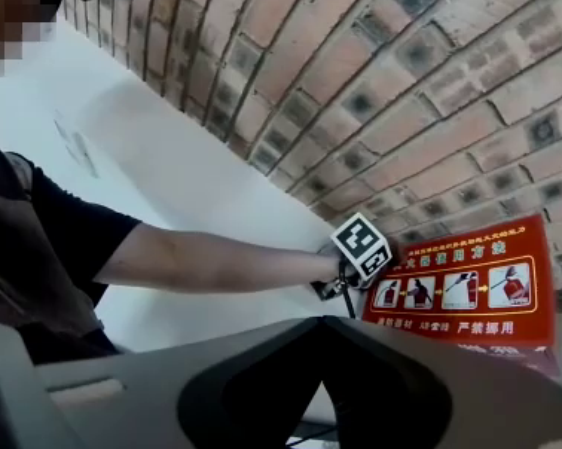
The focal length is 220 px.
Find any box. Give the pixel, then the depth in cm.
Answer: (461, 286), 28.7 cm
